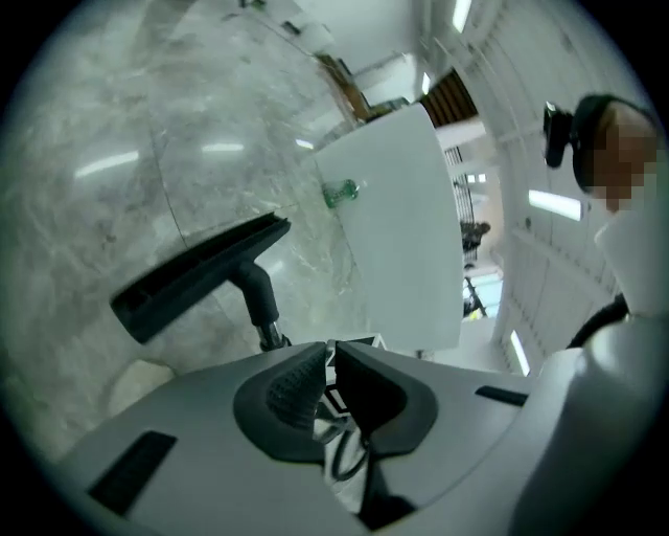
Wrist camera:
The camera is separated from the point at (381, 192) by 69 cm.
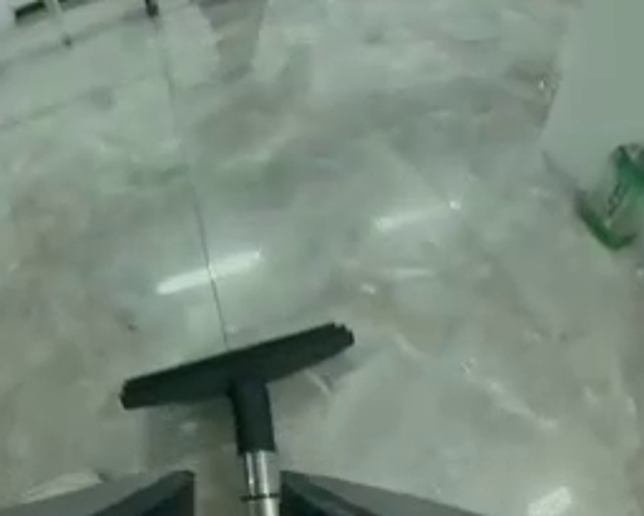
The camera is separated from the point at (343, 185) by 67 cm.
